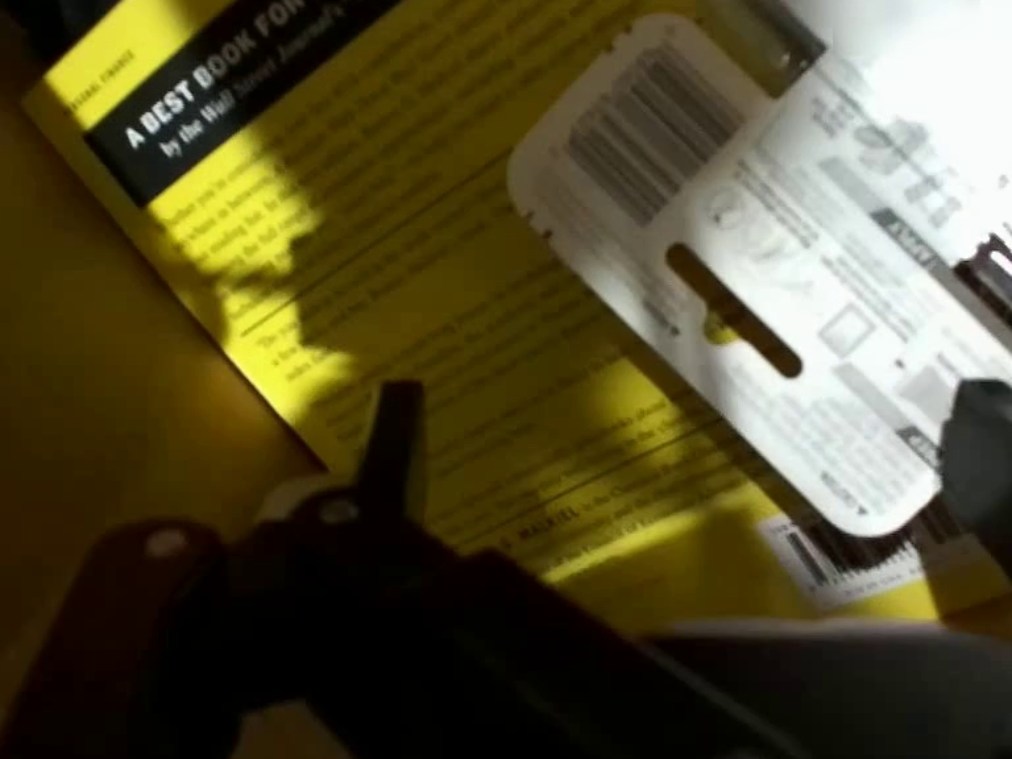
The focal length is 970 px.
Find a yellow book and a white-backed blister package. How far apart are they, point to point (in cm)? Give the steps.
Yellow book: at (291, 107), depth ≈ 19.8 cm
White-backed blister package: at (667, 162), depth ≈ 18.9 cm
Gap across the image ≈ 7.7 cm
Depth gap = 19.8 - 18.9 = 0.9 cm
Straight-line distance = √(gap across the image² + depth gap²) = √(7.7² + 0.9²) = 7.8 cm
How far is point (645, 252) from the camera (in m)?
0.193
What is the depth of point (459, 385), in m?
0.216
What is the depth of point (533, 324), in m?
0.208
